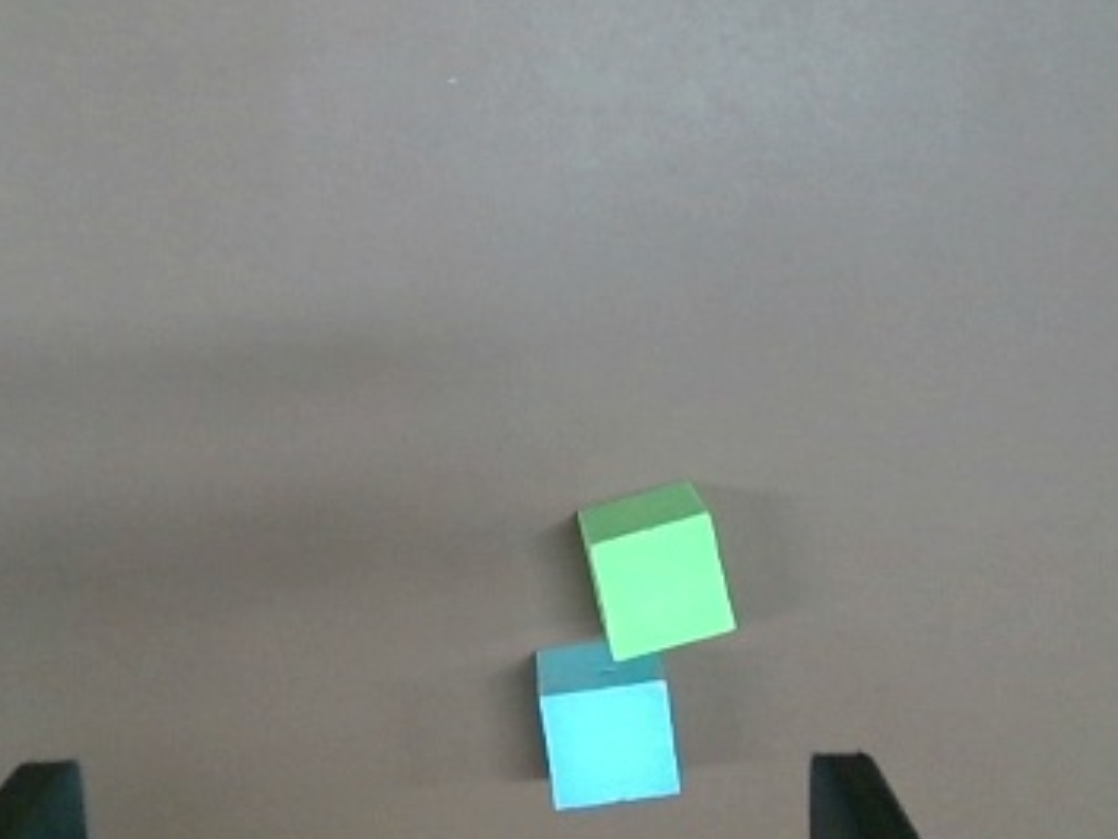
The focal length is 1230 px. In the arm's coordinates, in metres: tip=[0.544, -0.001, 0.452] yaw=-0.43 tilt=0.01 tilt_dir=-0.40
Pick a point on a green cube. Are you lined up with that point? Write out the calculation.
Green cube: at (655, 557)
Spot straight below the gripper: (490, 341)
Error right in the picture ≈ 0.075 m
Error up in the picture ≈ -0.096 m
Picture right, in the arm's axes = (cos(yaw), sin(yaw)) = (cos(-0.43), sin(-0.43)) = (0.909, -0.417)
Picture up, in the arm's axes = (-sin(yaw), cos(yaw)) = (0.417, 0.909)
Move = error right × picture right + error up × picture up = 0.075 × (0.909, -0.417) + (-0.096) × (0.417, 0.909) = (0.028, -0.119) m
Target = tip + move = (0.544, -0.001) + (0.028, -0.119) = (0.572, -0.120) m
Length of the move = √(0.028² + (-0.119)²) = 0.122 m
Lined up (within 0.02 m)? 0.122 ≥ 0.02, so no
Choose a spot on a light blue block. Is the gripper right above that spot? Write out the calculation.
Light blue block: at (605, 710)
Spot straight below the gripper: (490, 341)
Error right in the picture ≈ 0.051 m
Error up in the picture ≈ -0.171 m
Picture right, in the arm's axes = (cos(yaw), sin(yaw)) = (cos(-0.43), sin(-0.43)) = (0.909, -0.417)
Picture up, in the arm's axes = (-sin(yaw), cos(yaw)) = (0.417, 0.909)
Move = error right × picture right + error up × picture up = 0.051 × (0.909, -0.417) + (-0.171) × (0.417, 0.909) = (-0.025, -0.177) m
Target = tip + move = (0.544, -0.001) + (-0.025, -0.177) = (0.519, -0.178) m
Length of the move = √((-0.025)² + (-0.177)²) = 0.179 m
Lined up (within 0.02 m)? 0.179 ≥ 0.02, so no
